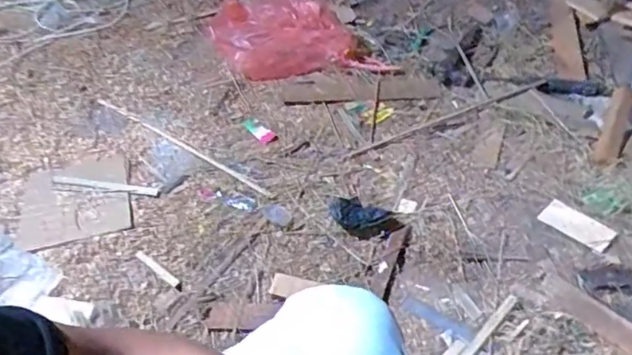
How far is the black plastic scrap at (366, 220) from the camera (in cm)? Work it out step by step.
Endpoints: (329, 201), (399, 229)
Actual span ≈ 14.5 cm
Apparent span = √((399 − 329)² + (229 − 201)²) = 75 px
Focal length ≈ 550 px
Distance from the camera = focal length × actual span ÷ apparent span = 550 × 14.5 ÷ 75 = 106.3 cm
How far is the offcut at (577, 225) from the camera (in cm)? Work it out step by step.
Endpoints: (545, 208), (610, 244)
Actual span ≈ 13.9 cm
Apparent span = √((610 − 545)² + (244 − 208)²) = 74 px
Distance from the camera = focal length × actual span ÷ apparent span = 550 × 13.9 ÷ 74 = 103.3 cm
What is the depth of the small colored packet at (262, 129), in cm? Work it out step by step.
Endpoints: (245, 120), (272, 141)
Actual span ≈ 7.8 cm
Apparent span = √((272 − 245)² + (141 − 120)²) = 34 px
Distance from the camera = focal length × actual span ÷ apparent span = 550 × 7.8 ÷ 34 = 126.2 cm
